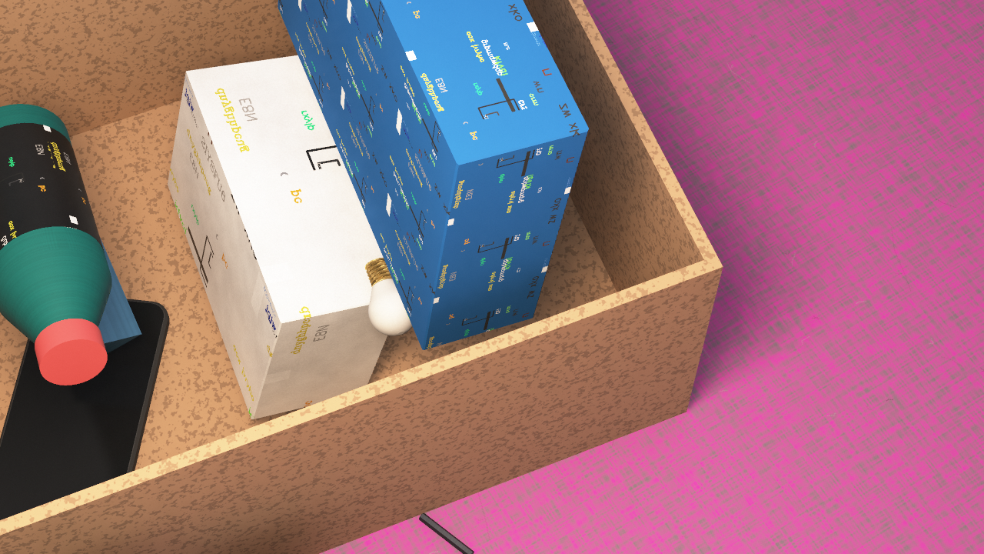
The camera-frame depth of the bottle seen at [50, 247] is seventy-three centimetres.
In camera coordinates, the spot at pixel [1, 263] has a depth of seventy-three centimetres.
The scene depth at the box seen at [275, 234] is seventy-eight centimetres.
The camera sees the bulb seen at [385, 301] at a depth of seventy-six centimetres.
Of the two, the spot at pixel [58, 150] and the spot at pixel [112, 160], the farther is the spot at pixel [112, 160].
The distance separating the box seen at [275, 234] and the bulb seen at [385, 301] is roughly seven centimetres.
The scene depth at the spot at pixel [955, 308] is eighty-nine centimetres.
